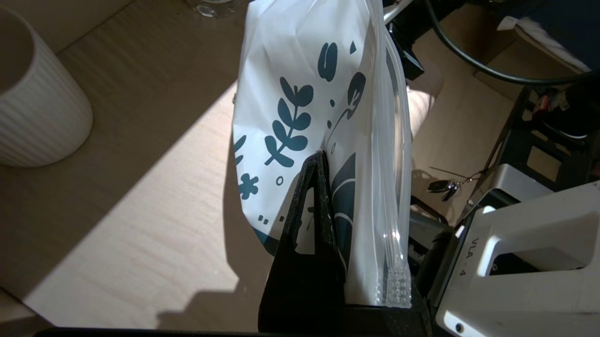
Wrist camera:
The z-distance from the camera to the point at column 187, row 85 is 32.1 cm.
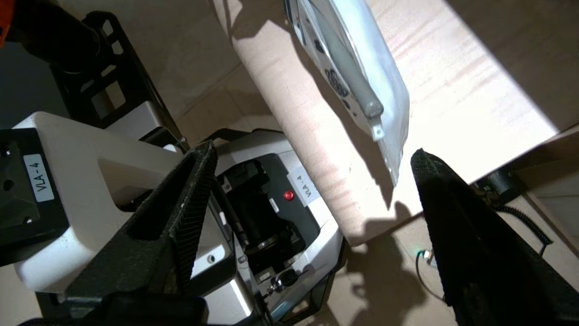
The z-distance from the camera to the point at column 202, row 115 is 124.8 cm.
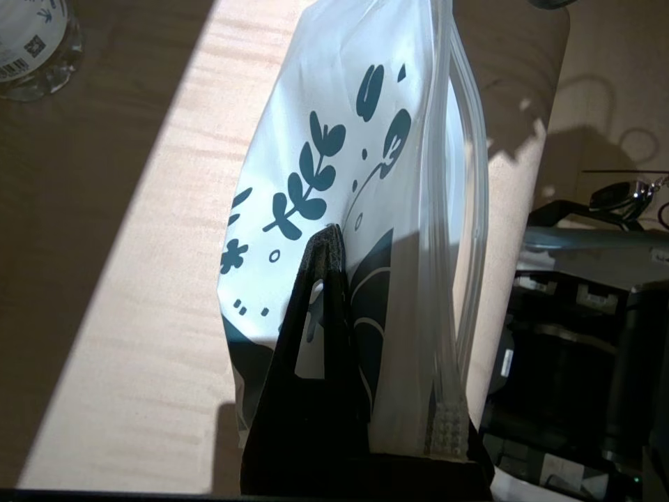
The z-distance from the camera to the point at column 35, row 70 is 22.7 cm.
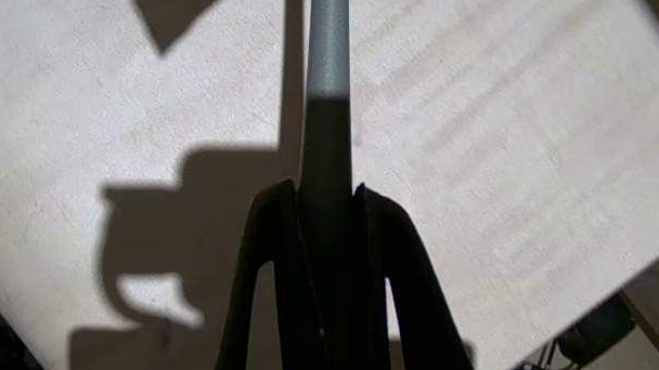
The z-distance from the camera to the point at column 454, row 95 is 20.6 cm.
